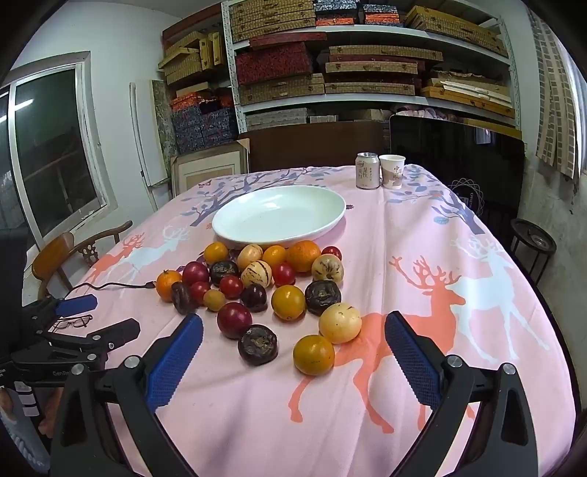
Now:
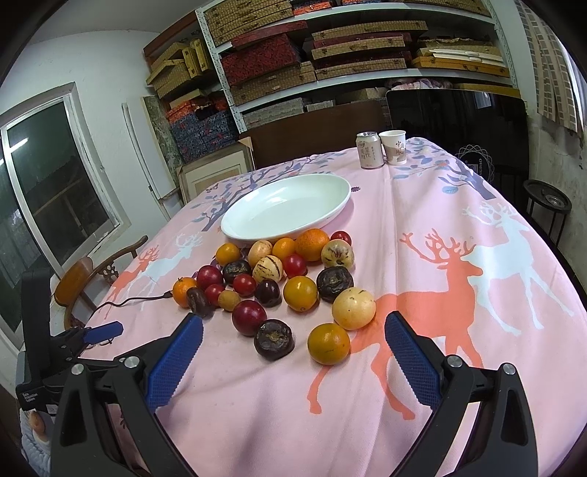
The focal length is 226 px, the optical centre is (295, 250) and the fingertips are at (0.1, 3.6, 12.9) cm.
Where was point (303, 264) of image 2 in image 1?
[292, 274]
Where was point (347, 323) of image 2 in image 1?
[333, 336]
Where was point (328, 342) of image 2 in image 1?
[315, 353]
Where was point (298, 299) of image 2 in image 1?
[286, 308]
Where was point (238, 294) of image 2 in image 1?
[224, 294]
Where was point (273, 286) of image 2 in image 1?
[261, 292]
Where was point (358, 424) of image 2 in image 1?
[338, 435]
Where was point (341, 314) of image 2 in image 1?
[329, 327]
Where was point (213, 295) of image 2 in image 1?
[198, 293]
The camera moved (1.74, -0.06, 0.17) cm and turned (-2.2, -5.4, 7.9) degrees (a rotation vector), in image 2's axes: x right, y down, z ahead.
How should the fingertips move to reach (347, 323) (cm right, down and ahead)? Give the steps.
In image 1: (333, 336)
Lens distortion: small
Corrected for the turn = (333, 336) rotated by (2.2, 5.4, -7.9) degrees = (366, 321)
Disparity in x = 366 - 347 = 19 px
Pixels from centre = 366 - 295 = 71 px
Depth = (focal length · move right - pixels from centre · move ahead) / disparity = (226 · 1.74 - 71 · 0.17) / 19 = (393.24 - 12.07) / 19 = 381.17 / 19 = 20.1 cm
Right of the camera ≈ 4.9 cm
Down from the camera ≈ 6.8 cm
From the fingertips = (right, down, depth) - fingertips = (4.9, 6.8, 20.1) - (0.1, 3.6, 12.9) = (4.8, 3.2, 7.2) cm
Between the fingers? no
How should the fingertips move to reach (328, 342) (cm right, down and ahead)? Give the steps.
In image 1: (315, 353)
Lens distortion: small
Corrected for the turn = (315, 353) rotated by (2.2, 5.4, -7.9) degrees = (350, 339)
Disparity in x = 350 - 328 = 22 px
Pixels from centre = 350 - 295 = 55 px
Depth = (focal length · move right - pixels from centre · move ahead) / disparity = (226 · 1.74 - 55 · 0.17) / 22 = (393.24 - 9.35) / 22 = 383.89 / 22 = 17.4 cm
Right of the camera ≈ 2.8 cm
Down from the camera ≈ 7.6 cm
From the fingertips = (right, down, depth) - fingertips = (2.8, 7.6, 17.4) - (0.1, 3.6, 12.9) = (2.7, 4.0, 4.5) cm
Between the fingers? no
